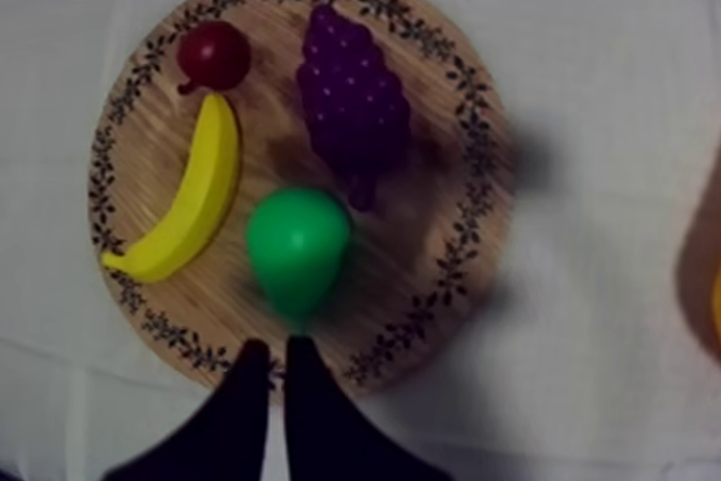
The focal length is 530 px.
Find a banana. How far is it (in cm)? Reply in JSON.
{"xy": [171, 245], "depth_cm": 33.7}
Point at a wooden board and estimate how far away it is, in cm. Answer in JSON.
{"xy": [422, 263], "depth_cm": 31.8}
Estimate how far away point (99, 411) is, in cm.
40.0
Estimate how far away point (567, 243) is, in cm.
29.7
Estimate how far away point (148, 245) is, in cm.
34.5
